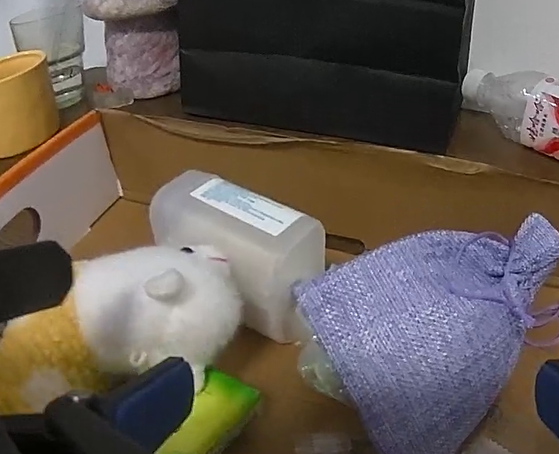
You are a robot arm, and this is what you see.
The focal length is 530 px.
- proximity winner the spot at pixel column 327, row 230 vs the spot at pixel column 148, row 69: spot at pixel column 327, row 230
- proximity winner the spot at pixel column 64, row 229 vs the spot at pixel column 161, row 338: spot at pixel column 161, row 338
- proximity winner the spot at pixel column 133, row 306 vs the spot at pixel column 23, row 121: spot at pixel column 133, row 306
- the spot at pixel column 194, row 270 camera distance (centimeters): 20
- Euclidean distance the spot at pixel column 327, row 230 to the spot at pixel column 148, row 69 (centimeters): 31
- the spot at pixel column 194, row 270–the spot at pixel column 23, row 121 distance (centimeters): 36
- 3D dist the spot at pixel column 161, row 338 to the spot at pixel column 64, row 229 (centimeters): 17
